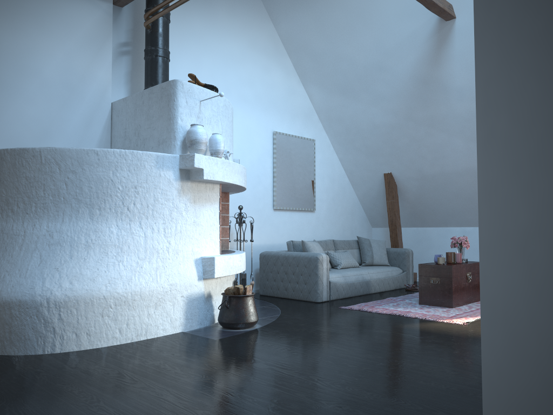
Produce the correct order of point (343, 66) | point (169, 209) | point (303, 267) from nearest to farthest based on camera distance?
point (169, 209) → point (303, 267) → point (343, 66)

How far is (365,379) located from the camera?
2.88 m

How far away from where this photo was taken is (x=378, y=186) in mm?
8365

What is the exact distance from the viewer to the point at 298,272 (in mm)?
6156

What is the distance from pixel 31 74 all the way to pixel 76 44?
24.2 inches

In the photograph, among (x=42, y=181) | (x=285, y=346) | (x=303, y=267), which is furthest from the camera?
(x=303, y=267)

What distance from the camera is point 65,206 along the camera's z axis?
3.95m

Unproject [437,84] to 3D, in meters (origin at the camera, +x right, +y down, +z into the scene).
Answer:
(2.20, -1.69, 6.55)

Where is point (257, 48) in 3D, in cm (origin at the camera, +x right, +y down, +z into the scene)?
(-29, -237, 713)

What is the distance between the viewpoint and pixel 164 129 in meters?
4.51

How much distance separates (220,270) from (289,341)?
1053mm

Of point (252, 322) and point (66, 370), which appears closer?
point (66, 370)

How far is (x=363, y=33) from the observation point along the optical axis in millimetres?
6667

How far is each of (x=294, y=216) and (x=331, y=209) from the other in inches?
38.2

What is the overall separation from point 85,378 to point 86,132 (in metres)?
2.92

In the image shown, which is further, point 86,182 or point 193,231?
point 193,231

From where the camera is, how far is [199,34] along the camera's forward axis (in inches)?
251

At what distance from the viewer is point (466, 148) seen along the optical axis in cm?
695

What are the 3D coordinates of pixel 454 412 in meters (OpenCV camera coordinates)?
(0.88, 1.01, 2.36)

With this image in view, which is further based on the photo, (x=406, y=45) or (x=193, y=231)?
(x=406, y=45)

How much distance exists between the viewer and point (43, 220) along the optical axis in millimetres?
3915

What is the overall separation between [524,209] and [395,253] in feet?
23.3

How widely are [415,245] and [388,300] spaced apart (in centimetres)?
268
